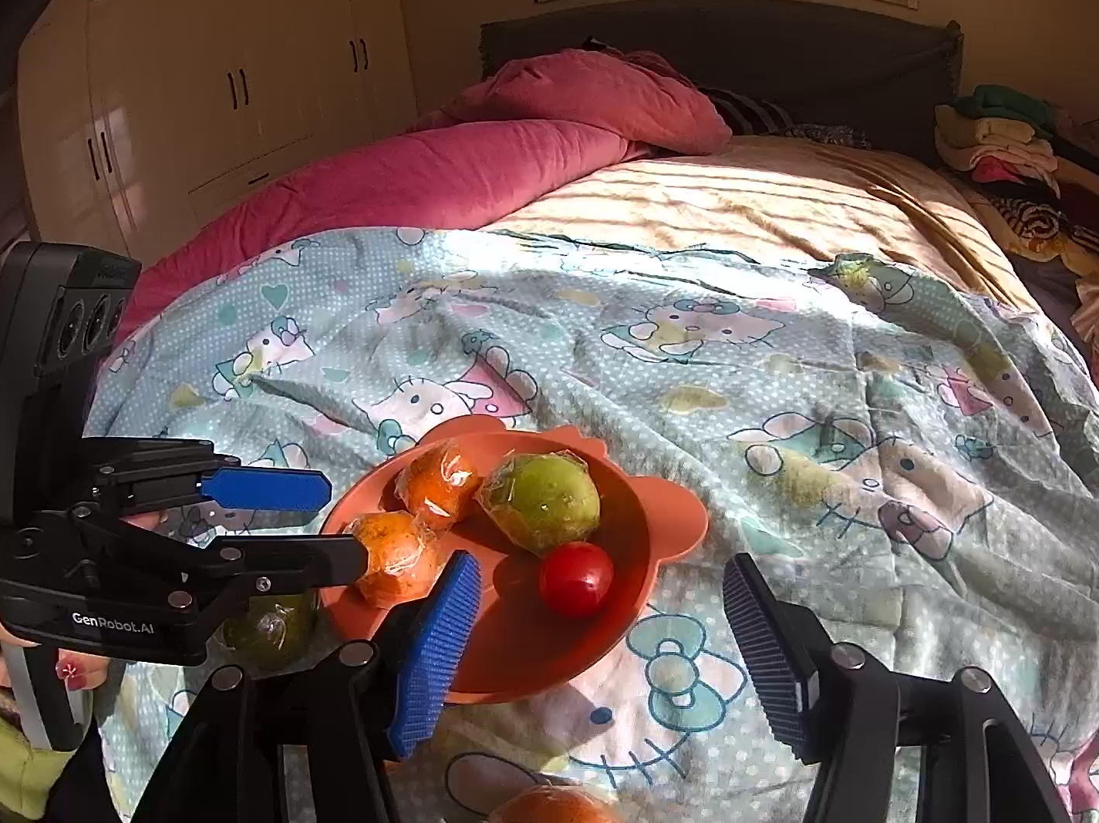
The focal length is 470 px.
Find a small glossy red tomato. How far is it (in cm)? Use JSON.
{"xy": [574, 576], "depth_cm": 16.6}
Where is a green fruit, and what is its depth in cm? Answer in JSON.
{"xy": [544, 500], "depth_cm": 18.1}
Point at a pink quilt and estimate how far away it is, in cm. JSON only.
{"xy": [557, 117], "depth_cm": 73.2}
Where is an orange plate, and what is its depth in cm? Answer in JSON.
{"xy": [522, 650], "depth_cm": 16.4}
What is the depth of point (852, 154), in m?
1.022
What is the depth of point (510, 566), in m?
0.196
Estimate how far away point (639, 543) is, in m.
0.174
